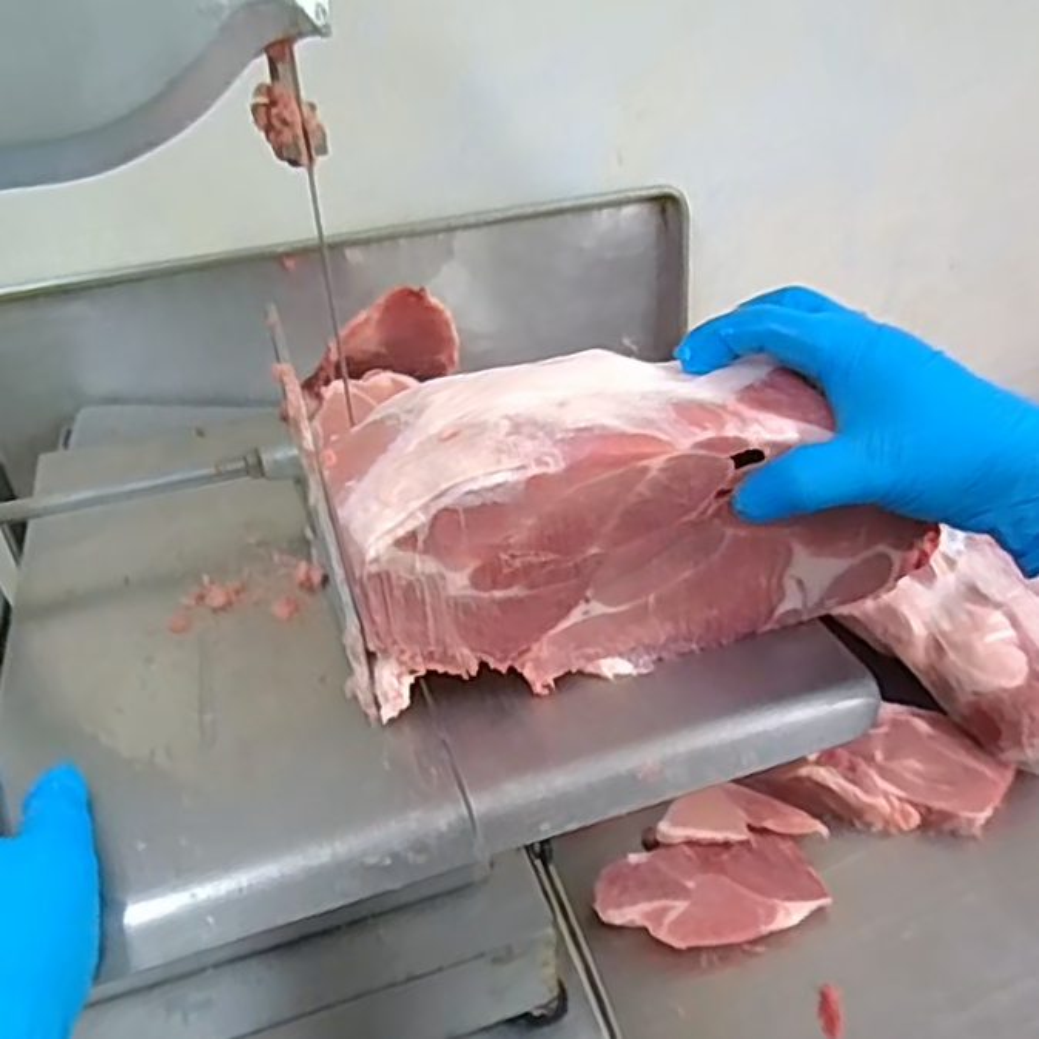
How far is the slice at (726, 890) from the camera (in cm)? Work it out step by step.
Edge pixels: (594, 910), (821, 881)
Real size: about 17.9 cm
Apparent size = sqrt((821 - 594)^2 + (910 - 881)^2) = 229 px
Focal length: about 950 px
Distance from the camera = focal length * real size / apparent size = 950 * 17.9 / 229 = 74.3 cm
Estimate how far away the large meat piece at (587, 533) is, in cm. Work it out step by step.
Edge pixels: (369, 642), (935, 529)
Real size: about 26.6 cm
Apparent size = sqrt((935 - 369)^2 + (642 - 529)^2) = 577 px
Distance from the camera = focal length * real size / apparent size = 950 * 26.6 / 577 = 43.8 cm
